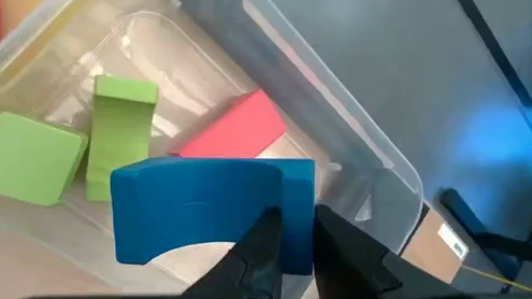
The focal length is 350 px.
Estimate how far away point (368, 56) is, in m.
1.316
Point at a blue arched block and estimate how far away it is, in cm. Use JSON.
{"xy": [198, 215], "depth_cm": 12.1}
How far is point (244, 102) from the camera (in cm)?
19.4
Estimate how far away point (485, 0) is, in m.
1.560
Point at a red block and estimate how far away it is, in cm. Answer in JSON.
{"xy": [233, 127], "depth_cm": 19.2}
